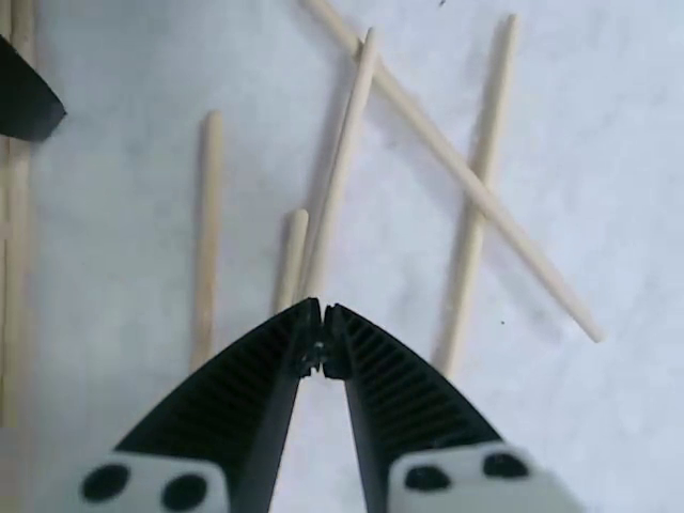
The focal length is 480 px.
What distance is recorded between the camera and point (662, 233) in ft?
0.523

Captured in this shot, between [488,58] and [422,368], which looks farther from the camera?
[488,58]

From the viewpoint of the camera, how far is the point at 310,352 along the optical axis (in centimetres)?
11.9

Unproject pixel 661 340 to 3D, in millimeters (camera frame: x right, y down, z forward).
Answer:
(107, 30, 160)

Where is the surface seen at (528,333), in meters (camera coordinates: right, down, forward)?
(0.063, 0.028, 0.161)

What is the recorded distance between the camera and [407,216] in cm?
15.9

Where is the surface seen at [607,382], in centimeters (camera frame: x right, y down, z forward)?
(9.0, 4.4, 16.1)

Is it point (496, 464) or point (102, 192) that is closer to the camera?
point (496, 464)

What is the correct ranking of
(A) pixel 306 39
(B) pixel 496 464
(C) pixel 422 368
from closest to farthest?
(B) pixel 496 464 < (C) pixel 422 368 < (A) pixel 306 39

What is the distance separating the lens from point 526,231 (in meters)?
0.160

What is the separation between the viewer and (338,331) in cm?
12.0

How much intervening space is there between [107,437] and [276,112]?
0.393 ft

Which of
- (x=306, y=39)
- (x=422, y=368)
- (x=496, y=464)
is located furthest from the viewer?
(x=306, y=39)

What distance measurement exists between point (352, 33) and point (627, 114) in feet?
0.305

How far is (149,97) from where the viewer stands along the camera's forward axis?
15.8 cm

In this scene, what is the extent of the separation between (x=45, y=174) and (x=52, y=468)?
97 millimetres

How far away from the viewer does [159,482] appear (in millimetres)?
71

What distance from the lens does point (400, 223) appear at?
15.9cm

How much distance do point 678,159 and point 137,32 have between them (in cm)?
18.0

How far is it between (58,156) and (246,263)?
2.73 inches

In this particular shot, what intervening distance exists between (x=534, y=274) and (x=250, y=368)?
10.2 centimetres

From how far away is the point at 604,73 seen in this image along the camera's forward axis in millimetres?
158
